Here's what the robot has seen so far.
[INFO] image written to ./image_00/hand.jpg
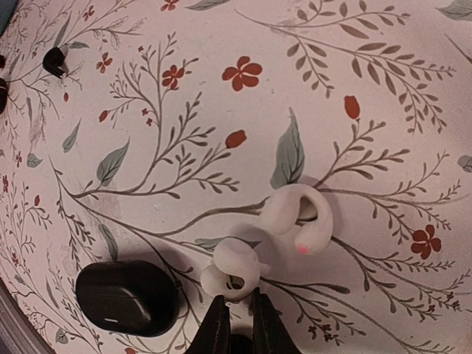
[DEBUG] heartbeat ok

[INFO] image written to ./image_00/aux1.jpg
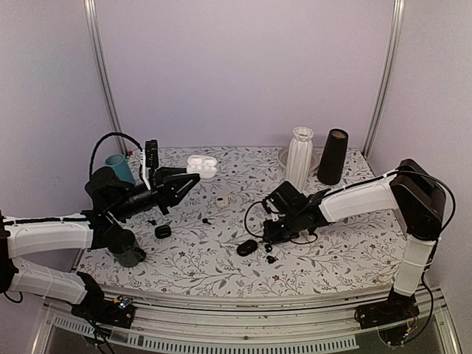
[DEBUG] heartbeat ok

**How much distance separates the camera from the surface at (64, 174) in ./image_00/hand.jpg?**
I'd say 14.1 cm.

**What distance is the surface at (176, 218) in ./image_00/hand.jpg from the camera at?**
11.2 cm, roughly.

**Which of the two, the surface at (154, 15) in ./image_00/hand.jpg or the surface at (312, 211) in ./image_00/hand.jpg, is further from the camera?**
The surface at (154, 15) in ./image_00/hand.jpg is the more distant one.

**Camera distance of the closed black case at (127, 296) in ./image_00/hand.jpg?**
The depth is 9.5 cm.

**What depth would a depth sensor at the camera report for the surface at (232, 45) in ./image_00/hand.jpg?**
I'd estimate 10.4 cm.

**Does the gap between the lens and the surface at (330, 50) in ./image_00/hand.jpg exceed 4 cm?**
yes

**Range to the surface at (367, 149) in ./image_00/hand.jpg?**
That's 8.7 cm.

